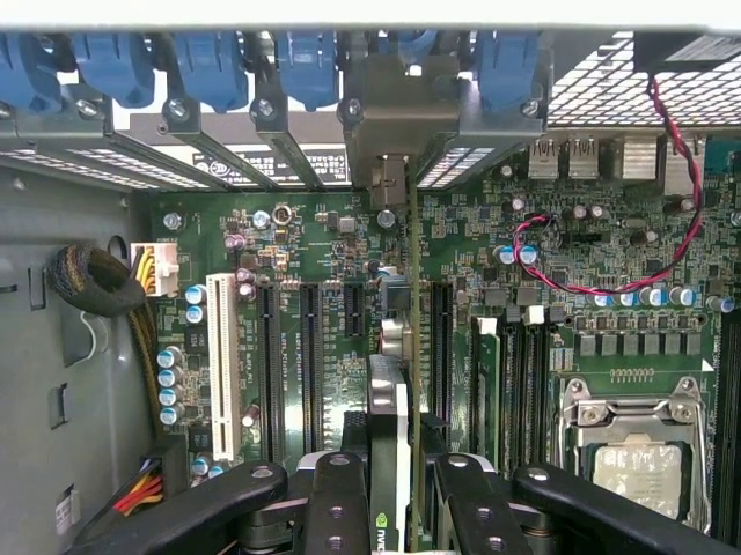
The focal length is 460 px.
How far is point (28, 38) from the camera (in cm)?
9.1
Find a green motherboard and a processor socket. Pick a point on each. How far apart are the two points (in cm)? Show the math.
Green motherboard: at (288, 232), depth ≈ 21.5 cm
Processor socket: at (632, 464), depth ≈ 22.0 cm
Difference across the image ≈ 20.0 cm
Depth difference = 22.0 - 21.5 = 0.5 cm
Total distance = sqrt(difference across the image^2 + depth difference^2) = sqrt(20.0^2 + 0.5^2) = 20.0 cm
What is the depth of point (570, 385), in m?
0.221
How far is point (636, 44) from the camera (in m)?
0.087
